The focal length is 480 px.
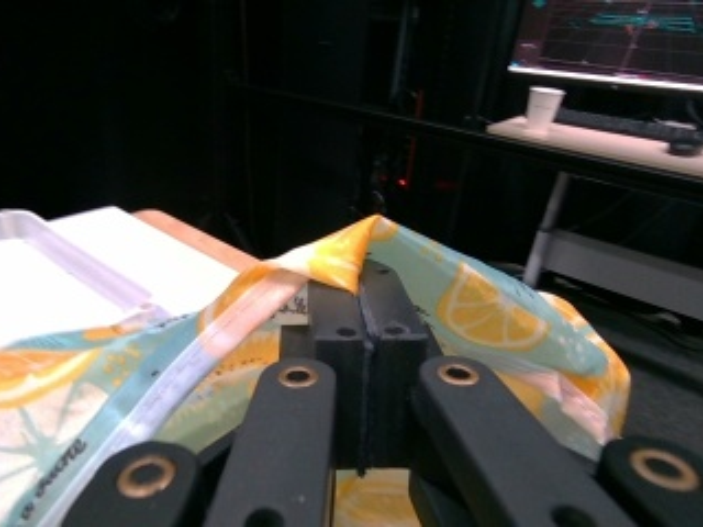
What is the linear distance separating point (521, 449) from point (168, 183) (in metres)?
1.656

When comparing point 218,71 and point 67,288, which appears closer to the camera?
point 67,288

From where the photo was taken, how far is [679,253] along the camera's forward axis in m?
1.673

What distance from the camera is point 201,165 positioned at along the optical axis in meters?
1.610

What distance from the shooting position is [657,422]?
1.426 meters

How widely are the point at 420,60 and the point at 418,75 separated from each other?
5.9cm

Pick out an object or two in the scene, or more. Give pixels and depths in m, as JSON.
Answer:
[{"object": "monitor", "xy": [646, 34], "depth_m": 1.329}]

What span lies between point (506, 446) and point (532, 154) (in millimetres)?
1079

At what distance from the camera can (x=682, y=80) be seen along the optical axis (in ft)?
4.347

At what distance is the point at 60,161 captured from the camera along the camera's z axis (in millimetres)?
1253

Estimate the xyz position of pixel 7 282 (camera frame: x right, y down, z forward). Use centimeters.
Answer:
(-38.3, 2.1, 49.7)

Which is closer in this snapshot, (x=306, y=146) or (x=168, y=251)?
(x=168, y=251)

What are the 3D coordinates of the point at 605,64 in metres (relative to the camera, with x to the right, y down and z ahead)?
(0.703, -0.555, 1.392)

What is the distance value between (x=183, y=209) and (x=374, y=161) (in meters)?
0.792

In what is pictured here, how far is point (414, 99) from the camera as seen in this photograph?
6.665ft

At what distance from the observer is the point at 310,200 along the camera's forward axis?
5.628 ft

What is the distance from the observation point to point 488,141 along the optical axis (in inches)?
42.45
